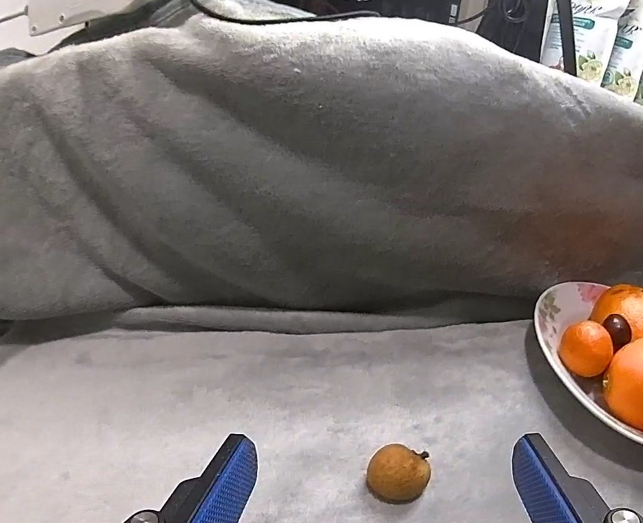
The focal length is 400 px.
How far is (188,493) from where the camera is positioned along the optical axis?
0.271 feet

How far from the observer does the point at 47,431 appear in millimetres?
179

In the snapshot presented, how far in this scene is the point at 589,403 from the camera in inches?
6.91

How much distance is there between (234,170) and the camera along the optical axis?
0.210m

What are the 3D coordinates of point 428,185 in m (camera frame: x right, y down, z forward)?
(0.059, -0.044, 0.219)

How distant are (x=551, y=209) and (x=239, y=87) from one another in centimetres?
20.3

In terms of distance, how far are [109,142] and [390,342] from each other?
0.216 metres

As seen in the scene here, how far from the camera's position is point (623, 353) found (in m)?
0.189

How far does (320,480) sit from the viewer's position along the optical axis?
172mm

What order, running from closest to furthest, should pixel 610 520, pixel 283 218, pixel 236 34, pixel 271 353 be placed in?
pixel 610 520 < pixel 236 34 < pixel 283 218 < pixel 271 353

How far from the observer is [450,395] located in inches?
8.66

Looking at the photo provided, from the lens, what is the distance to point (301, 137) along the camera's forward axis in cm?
20.4

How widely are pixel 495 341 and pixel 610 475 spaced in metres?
0.126

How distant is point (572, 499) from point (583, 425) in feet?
0.582

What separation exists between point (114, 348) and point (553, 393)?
295mm

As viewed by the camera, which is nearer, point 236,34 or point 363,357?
point 236,34

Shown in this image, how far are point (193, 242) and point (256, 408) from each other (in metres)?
0.103

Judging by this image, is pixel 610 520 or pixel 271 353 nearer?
pixel 610 520

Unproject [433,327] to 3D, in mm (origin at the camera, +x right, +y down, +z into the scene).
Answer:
(80, 47, 277)

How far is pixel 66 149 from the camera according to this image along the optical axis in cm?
20.0

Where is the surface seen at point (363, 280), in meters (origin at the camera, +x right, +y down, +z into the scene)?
(0.027, 0.012, 0.260)

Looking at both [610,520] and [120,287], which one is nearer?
[610,520]

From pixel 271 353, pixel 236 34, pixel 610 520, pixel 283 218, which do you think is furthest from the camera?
pixel 271 353
